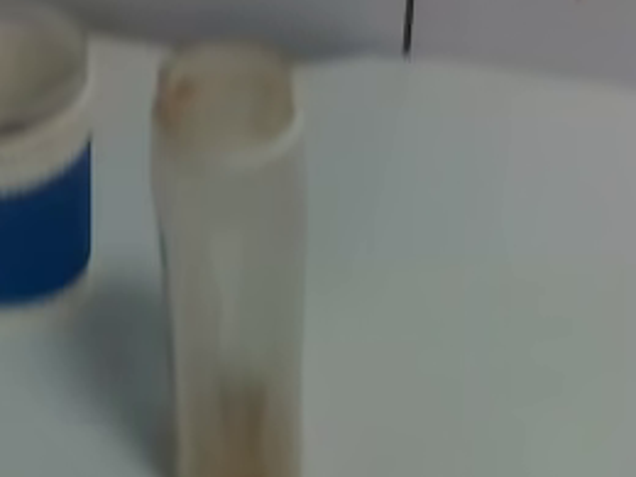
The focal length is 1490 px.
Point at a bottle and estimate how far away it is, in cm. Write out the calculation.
Position in the image: (228, 121)
Edges: (166, 281), (303, 276)
Span in the image = √((303 - 166)² + (281 - 276)²) = 137 px
Actual span ≈ 3.9 cm
Distance = focal length × actual span / span in the image = 1490 × 3.9 / 137 = 42.4 cm
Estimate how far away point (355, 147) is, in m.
0.626
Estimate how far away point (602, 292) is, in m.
0.562
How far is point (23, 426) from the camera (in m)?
0.506
